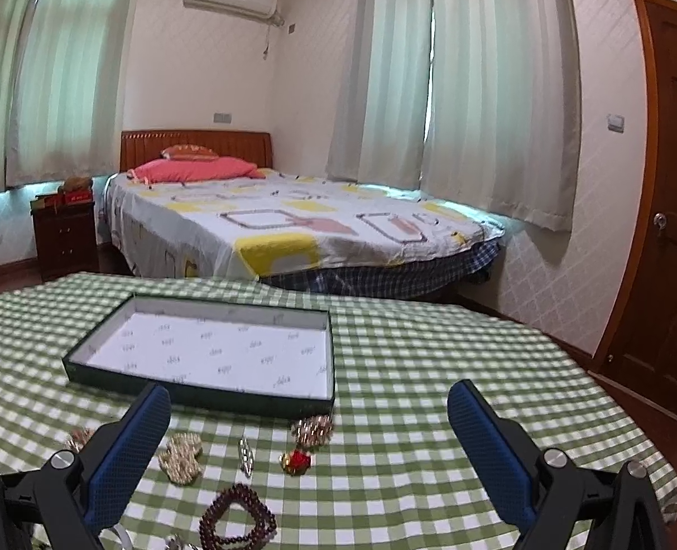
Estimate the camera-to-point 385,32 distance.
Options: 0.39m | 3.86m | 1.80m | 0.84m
1.80m
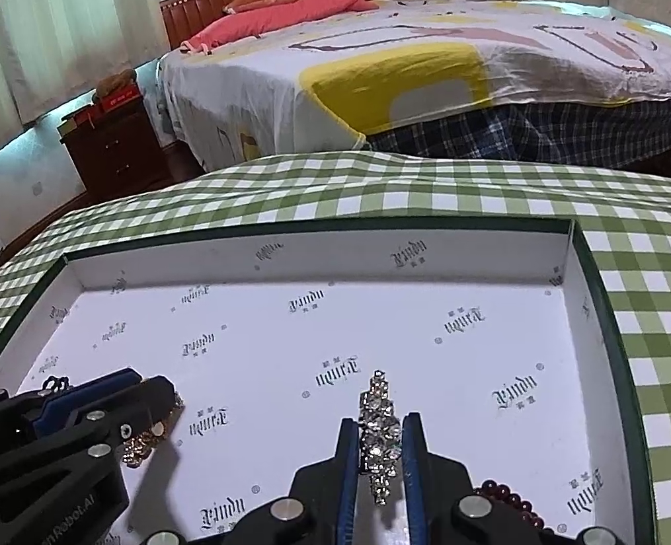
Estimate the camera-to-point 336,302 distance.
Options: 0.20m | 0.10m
0.20m
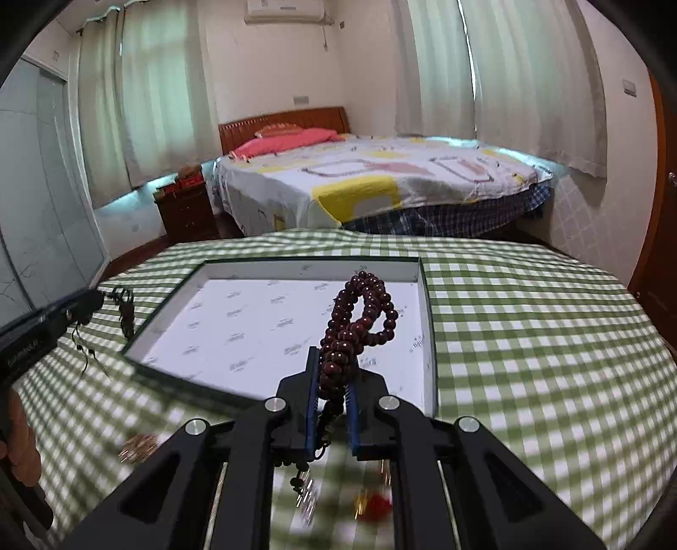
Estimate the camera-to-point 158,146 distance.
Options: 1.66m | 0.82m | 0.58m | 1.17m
1.66m
